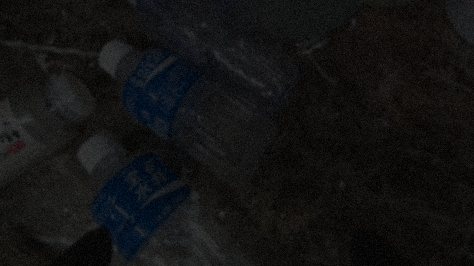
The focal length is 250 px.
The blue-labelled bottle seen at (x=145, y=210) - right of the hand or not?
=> No.
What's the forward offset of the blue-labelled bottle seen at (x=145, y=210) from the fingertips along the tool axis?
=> About 2.4 inches.
